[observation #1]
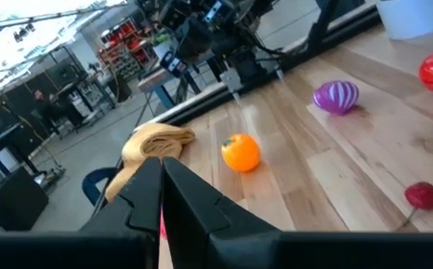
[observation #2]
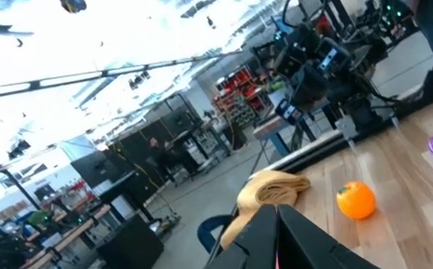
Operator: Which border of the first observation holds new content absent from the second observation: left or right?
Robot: Right.
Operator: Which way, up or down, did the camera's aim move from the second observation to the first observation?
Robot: Down.
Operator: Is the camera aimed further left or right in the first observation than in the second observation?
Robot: Right.
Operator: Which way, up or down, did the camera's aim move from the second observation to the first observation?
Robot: Down.
